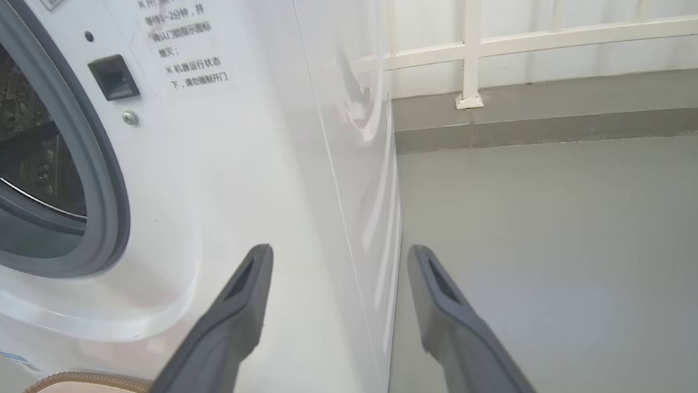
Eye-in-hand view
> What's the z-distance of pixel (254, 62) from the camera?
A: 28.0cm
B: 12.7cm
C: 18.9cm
B: 12.7cm
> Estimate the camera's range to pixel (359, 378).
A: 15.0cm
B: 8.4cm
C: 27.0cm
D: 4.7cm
C: 27.0cm
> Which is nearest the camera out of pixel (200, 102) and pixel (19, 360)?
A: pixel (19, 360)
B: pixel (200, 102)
B: pixel (200, 102)
